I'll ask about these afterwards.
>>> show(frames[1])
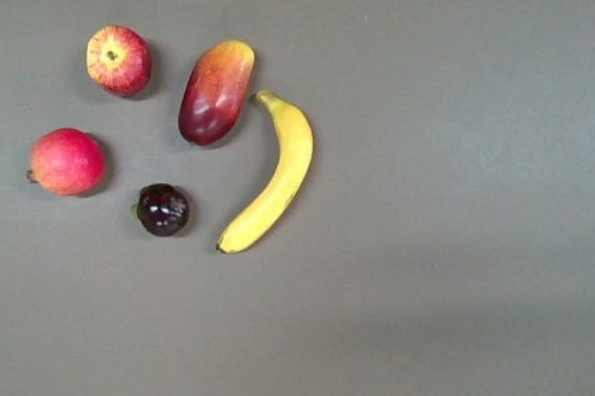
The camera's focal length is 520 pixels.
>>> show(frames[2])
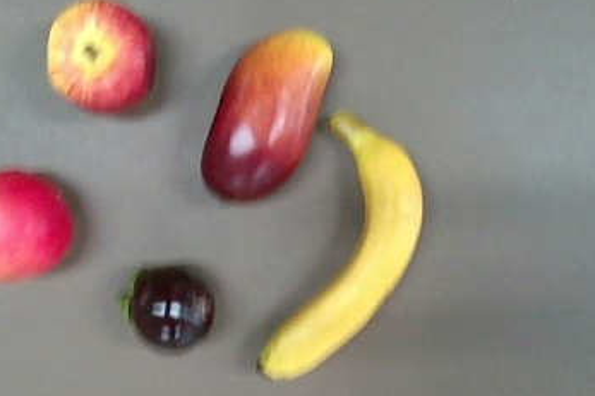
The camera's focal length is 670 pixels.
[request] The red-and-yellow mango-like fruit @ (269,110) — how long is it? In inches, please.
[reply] ~5 inches.
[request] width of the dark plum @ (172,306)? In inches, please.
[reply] ~2 inches.
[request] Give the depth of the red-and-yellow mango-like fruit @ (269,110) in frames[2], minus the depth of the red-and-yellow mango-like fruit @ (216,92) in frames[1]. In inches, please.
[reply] -5 inches.
